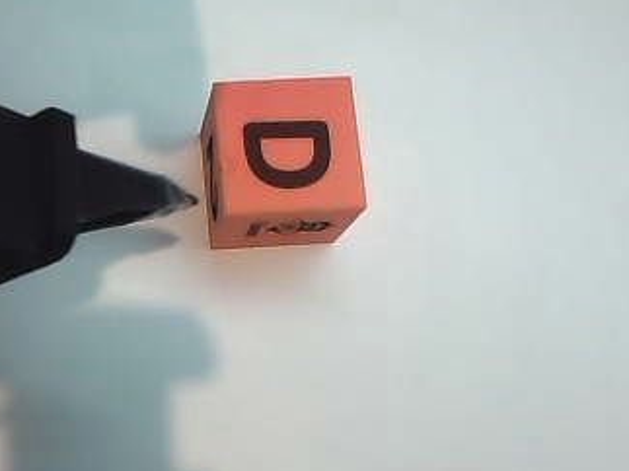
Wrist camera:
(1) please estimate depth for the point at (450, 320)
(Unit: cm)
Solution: roughly 36.5 cm
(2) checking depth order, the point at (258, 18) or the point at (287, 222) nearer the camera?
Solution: the point at (287, 222)
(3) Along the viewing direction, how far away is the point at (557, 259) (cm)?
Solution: roughly 38.2 cm
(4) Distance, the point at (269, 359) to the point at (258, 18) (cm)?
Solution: roughly 14.5 cm
